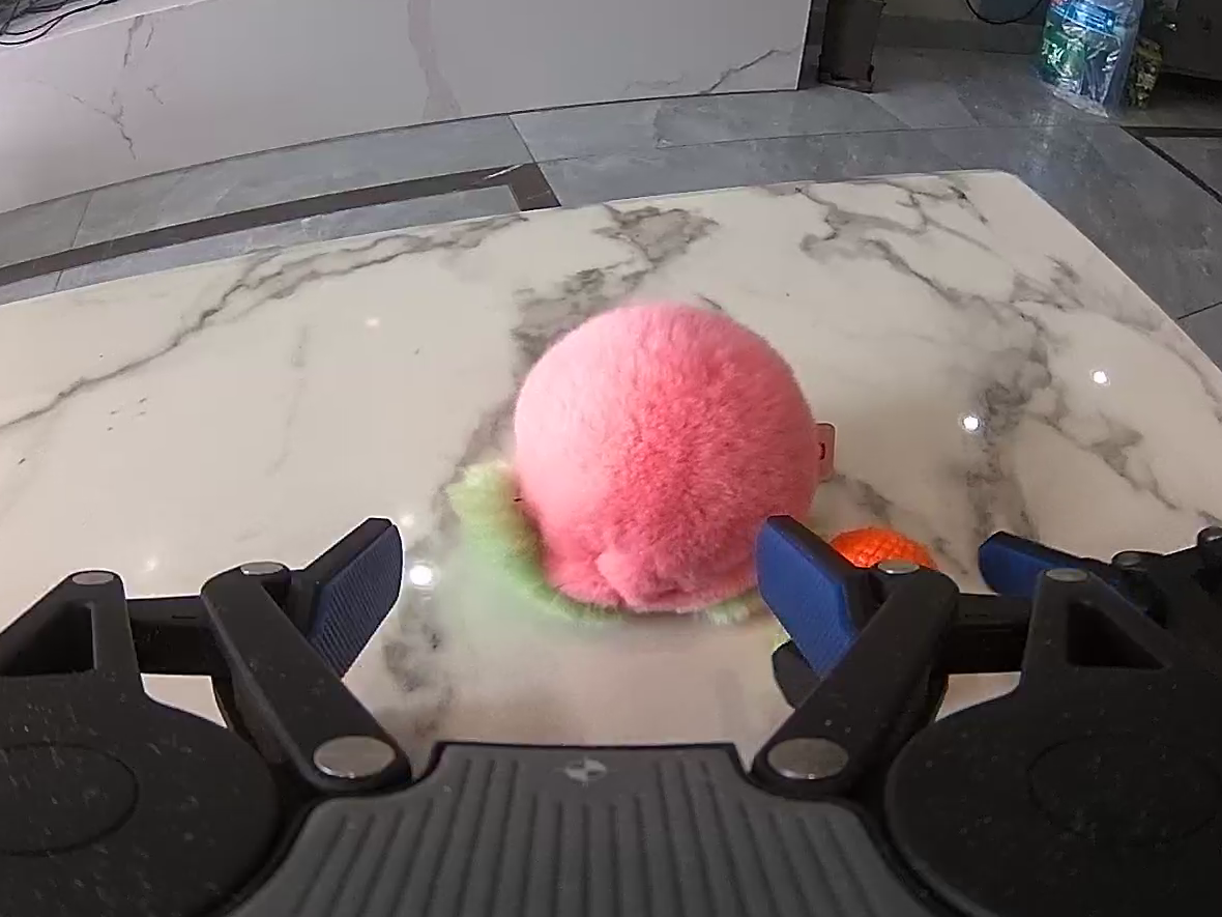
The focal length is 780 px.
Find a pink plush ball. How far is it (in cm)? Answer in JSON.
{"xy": [663, 430], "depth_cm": 17.6}
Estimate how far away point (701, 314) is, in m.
0.20
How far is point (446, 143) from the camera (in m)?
1.28
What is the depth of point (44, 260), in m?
1.02
